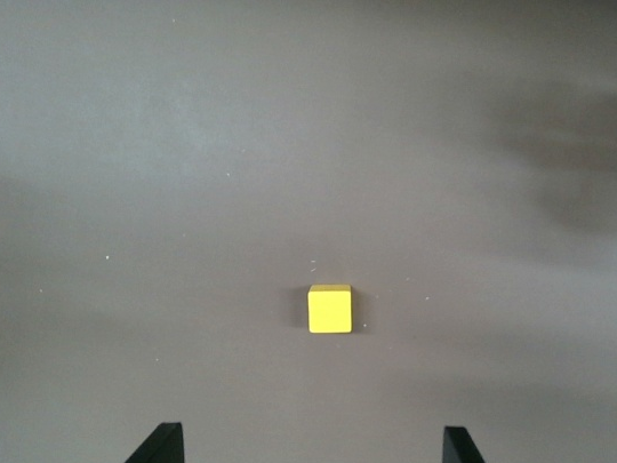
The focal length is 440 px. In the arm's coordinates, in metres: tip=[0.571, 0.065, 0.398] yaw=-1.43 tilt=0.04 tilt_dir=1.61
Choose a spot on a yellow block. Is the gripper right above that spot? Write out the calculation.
Yellow block: pixel (329, 309)
Going straight down, the gripper lands at: (347, 293)
Offset right in the image ≈ -0.021 m
Offset up in the image ≈ -0.019 m
Image right, in the arm's axes = (cos(yaw), sin(yaw)) = (cos(-1.43), sin(-1.43)) = (0.140, -0.990)
Image up, in the arm's axes = (-sin(yaw), cos(yaw)) = (0.990, 0.140)
Move = offset right * image right + offset up * image up = -0.021 * (0.140, -0.990) + (-0.019) * (0.990, 0.140) = (-0.022, 0.018) m
Target = tip + move = (0.571, 0.065) + (-0.022, 0.018) = (0.549, 0.083) m
Length of the move = sqrt((-0.022)^2 + 0.018^2) = 0.028 m
Lined up (within 0.02 m)? 0.028 >= 0.02, so no
